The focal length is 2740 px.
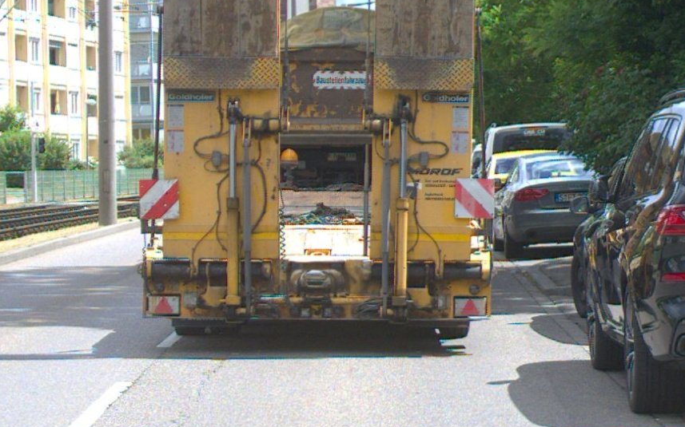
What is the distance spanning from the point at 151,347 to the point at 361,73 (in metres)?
10.7

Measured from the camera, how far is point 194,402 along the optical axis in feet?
52.9

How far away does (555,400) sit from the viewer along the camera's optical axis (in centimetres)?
1650

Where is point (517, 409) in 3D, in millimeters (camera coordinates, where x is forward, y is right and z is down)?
(15971, 1019, 1132)

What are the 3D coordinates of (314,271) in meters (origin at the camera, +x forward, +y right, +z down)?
(19.55, -0.20, 0.41)

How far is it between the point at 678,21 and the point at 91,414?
1505cm

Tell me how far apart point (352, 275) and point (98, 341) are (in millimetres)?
2491

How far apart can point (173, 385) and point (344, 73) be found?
1338cm

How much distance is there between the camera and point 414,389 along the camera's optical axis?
17230 mm

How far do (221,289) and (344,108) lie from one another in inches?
434

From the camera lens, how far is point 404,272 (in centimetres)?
1941

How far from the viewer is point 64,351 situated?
2010 cm

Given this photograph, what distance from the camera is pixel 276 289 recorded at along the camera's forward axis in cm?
1953

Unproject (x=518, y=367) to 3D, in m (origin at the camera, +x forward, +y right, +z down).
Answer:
(18.89, 1.22, 1.05)

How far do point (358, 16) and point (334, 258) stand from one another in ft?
36.9

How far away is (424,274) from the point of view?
19233 millimetres

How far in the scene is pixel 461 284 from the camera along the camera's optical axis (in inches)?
769

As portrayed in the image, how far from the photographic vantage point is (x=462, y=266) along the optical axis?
763 inches
